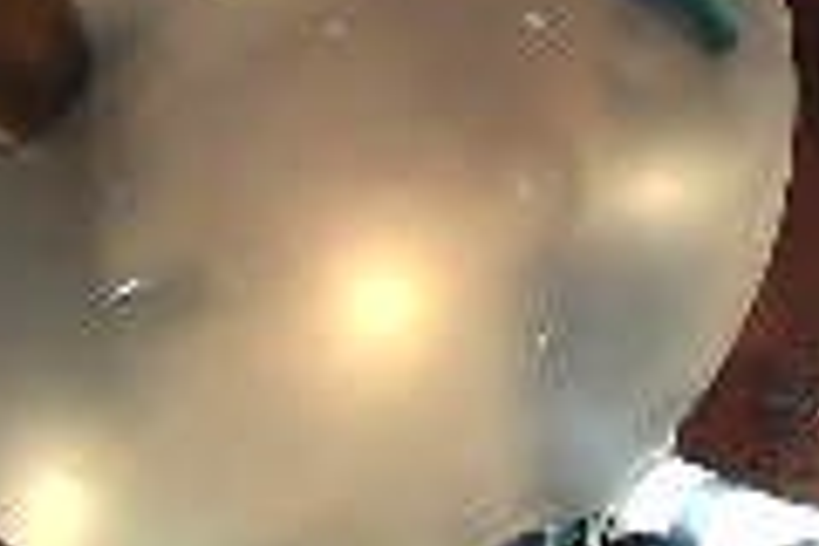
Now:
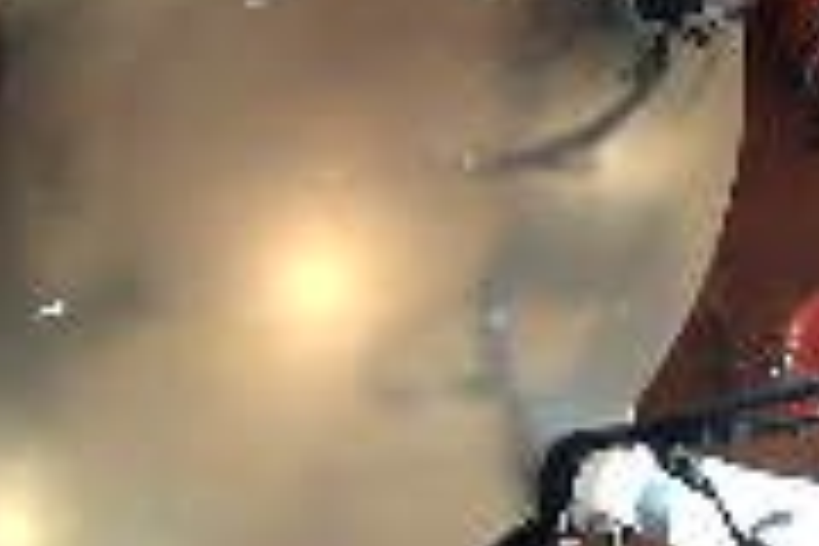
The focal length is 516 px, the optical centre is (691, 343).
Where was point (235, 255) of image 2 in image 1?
[302, 262]
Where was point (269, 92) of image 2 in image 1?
[342, 115]
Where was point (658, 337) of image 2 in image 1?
[701, 366]
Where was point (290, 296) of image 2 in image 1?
[346, 304]
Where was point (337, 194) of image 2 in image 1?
[397, 212]
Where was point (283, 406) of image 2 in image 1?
[336, 403]
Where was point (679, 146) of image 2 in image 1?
[729, 188]
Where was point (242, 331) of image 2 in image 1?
[304, 331]
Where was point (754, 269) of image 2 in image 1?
[807, 310]
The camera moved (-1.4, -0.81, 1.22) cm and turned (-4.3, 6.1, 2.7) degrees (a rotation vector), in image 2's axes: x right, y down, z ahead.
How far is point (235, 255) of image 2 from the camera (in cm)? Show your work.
Match in image 1: (302, 262)
Lens distortion: too large to triangulate
Estimated depth ≈ 23.1 cm
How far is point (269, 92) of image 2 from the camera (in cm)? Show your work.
Match in image 1: (342, 115)
Lens distortion: too large to triangulate
Estimated depth ≈ 22.6 cm
